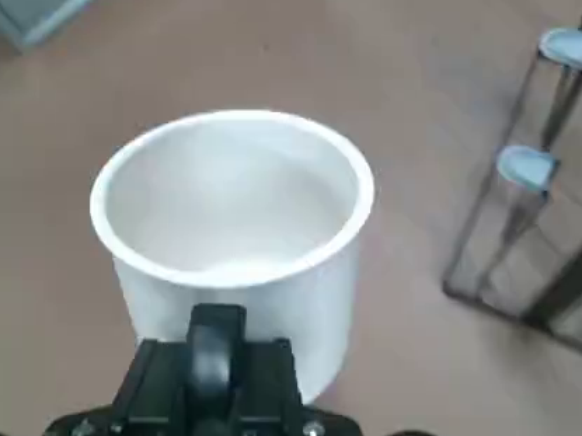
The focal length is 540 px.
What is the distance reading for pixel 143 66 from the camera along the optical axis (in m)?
0.554

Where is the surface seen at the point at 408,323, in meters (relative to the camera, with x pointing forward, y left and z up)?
(0.414, -0.087, -0.078)

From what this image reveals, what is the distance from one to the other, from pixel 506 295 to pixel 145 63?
0.407 m

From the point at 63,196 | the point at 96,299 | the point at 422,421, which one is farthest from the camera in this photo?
the point at 63,196

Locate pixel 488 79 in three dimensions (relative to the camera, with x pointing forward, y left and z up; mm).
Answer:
(472, -169, 119)

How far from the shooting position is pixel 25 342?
468mm

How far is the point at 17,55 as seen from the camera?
1.967 feet

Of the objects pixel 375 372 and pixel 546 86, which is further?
pixel 546 86

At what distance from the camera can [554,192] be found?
0.427 metres

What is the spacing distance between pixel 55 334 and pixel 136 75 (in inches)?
10.66

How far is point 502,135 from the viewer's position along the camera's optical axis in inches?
17.79

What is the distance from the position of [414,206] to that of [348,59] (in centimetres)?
16.0

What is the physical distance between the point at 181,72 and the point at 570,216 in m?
0.372

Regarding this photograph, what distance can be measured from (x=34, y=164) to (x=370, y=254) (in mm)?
351

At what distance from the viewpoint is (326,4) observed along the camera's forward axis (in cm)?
53.5

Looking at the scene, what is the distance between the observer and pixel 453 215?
436mm

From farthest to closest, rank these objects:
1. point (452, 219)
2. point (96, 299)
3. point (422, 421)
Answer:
point (96, 299), point (452, 219), point (422, 421)

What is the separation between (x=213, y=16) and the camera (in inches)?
22.03

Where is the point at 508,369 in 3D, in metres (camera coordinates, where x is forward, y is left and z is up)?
(0.390, -0.150, -0.105)

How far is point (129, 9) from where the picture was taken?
0.589m

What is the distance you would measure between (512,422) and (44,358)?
371 mm

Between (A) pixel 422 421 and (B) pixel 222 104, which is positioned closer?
(A) pixel 422 421

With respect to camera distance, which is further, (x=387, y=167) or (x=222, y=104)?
(x=222, y=104)
